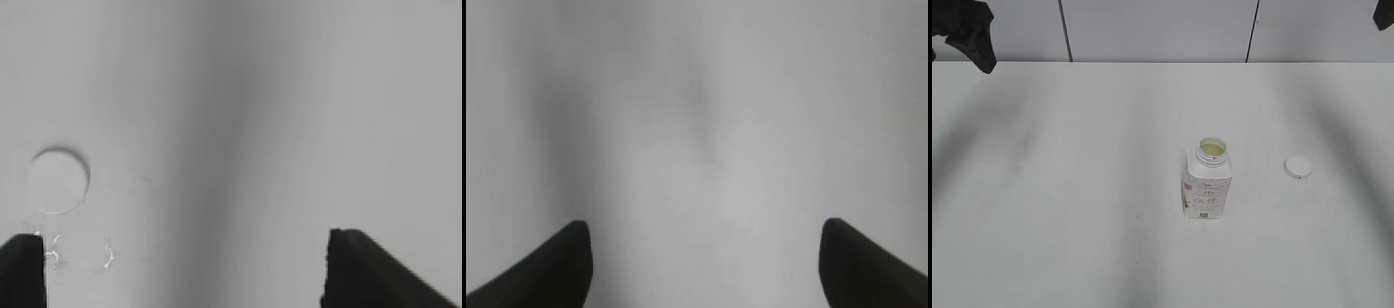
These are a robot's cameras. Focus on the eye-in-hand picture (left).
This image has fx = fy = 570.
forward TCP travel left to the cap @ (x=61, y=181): 221 mm.
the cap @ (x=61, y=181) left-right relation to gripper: Left.
